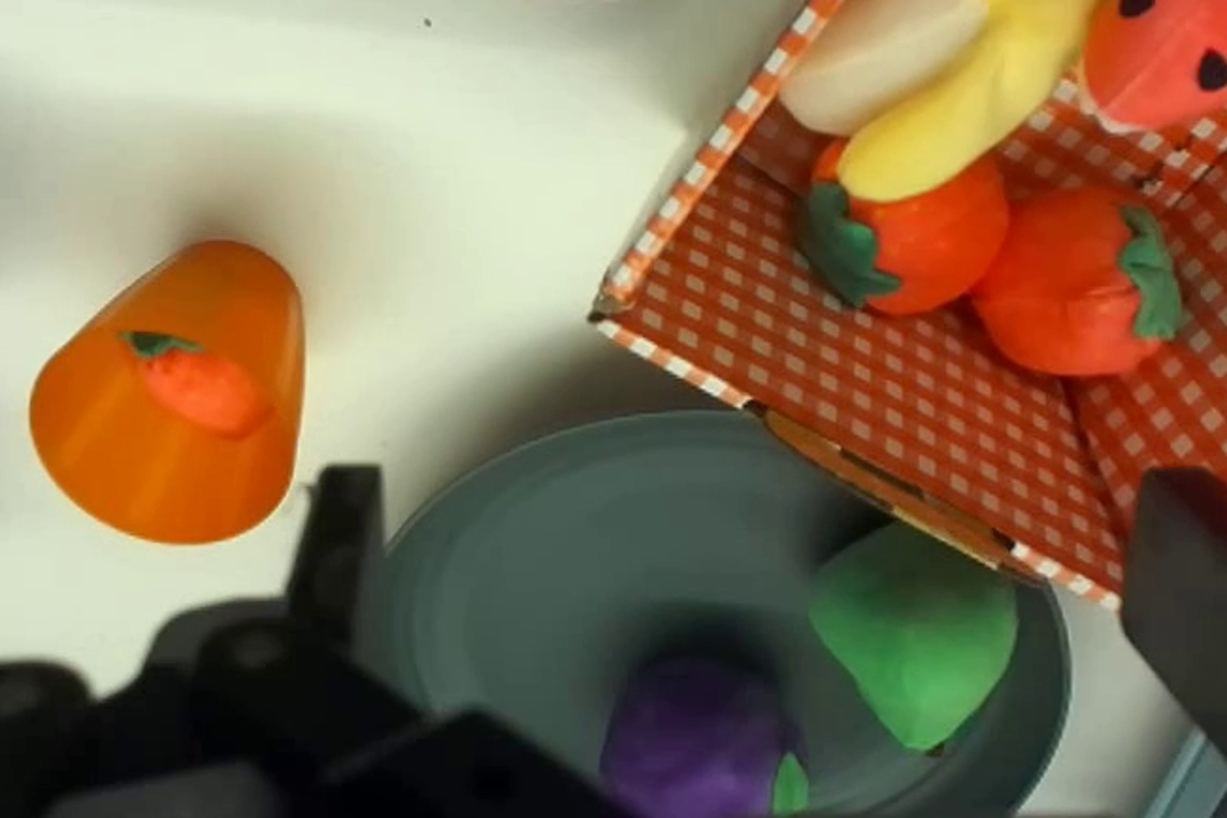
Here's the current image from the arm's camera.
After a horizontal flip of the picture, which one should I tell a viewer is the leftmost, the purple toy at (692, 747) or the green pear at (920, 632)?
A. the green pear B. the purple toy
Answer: A. the green pear
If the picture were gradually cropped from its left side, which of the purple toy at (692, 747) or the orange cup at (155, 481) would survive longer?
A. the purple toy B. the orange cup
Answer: A. the purple toy
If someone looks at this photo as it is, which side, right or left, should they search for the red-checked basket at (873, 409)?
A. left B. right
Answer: B. right
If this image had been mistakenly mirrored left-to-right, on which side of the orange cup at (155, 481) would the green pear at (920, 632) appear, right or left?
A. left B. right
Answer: A. left
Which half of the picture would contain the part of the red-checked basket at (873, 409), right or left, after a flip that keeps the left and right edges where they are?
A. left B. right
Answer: B. right
